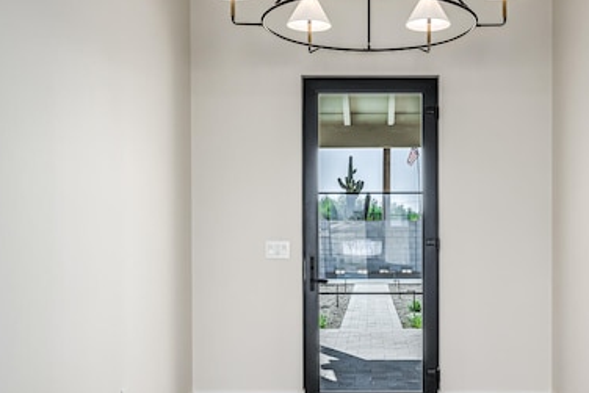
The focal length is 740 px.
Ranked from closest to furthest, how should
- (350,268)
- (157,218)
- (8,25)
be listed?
(8,25)
(157,218)
(350,268)

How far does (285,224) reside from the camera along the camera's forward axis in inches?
195

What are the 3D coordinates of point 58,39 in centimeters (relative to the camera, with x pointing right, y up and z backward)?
(-87, 58, -292)

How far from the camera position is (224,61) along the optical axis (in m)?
5.03

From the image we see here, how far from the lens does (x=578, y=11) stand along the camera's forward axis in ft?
13.6

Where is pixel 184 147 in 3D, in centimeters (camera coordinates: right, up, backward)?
(-69, 30, -481)

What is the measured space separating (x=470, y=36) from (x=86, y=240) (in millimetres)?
2930

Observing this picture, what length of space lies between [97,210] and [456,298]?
2.53 meters

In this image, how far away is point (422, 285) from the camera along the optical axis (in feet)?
16.0

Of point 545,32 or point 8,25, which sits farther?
point 545,32

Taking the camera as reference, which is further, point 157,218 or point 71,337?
point 157,218

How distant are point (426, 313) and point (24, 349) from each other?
2.92 m

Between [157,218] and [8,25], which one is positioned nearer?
[8,25]

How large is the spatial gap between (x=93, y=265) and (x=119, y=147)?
25.1 inches

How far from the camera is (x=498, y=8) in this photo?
192 inches

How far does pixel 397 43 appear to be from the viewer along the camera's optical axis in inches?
194

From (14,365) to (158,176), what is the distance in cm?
187

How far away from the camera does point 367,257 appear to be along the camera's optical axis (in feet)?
16.2

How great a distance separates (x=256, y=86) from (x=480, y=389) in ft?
8.18

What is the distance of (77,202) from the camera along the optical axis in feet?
10.0

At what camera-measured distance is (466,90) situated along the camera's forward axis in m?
4.88

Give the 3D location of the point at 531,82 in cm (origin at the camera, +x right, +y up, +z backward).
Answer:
(156, 76, -481)

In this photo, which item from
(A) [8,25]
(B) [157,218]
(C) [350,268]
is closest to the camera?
(A) [8,25]
